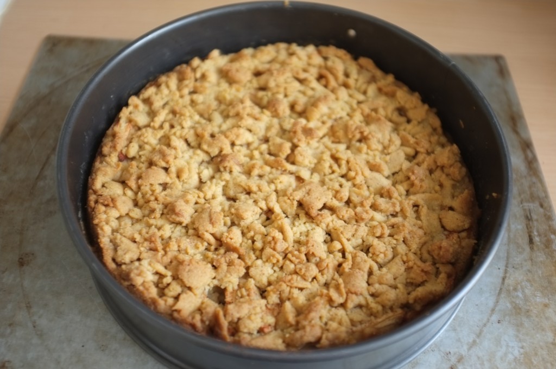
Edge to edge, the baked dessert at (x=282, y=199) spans 240 mm.
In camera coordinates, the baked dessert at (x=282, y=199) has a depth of 532 mm.
